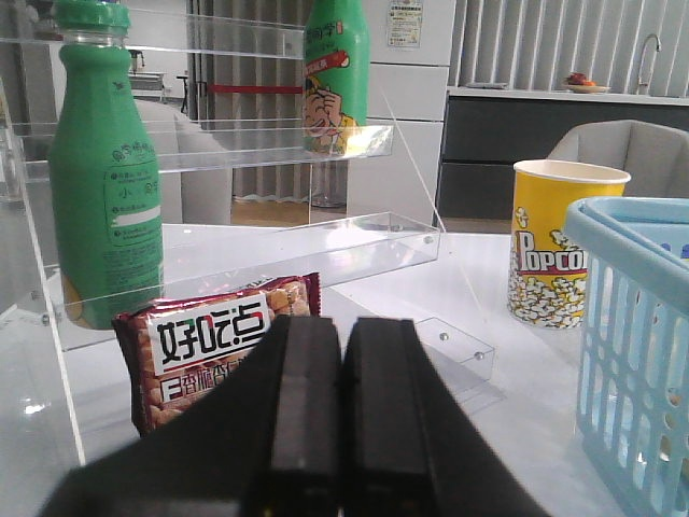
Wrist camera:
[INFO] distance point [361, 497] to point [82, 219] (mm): 315
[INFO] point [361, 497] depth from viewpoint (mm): 67
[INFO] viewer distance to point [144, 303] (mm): 352
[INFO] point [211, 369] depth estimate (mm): 339
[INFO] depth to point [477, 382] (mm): 500
